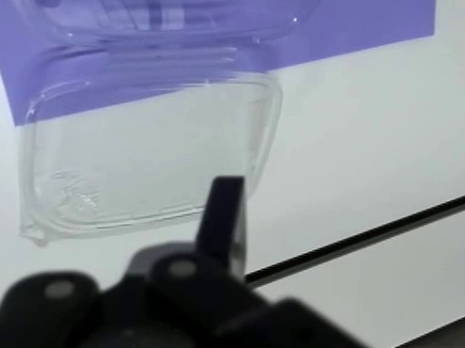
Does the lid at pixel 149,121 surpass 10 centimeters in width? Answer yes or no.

Yes

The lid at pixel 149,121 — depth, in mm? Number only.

484

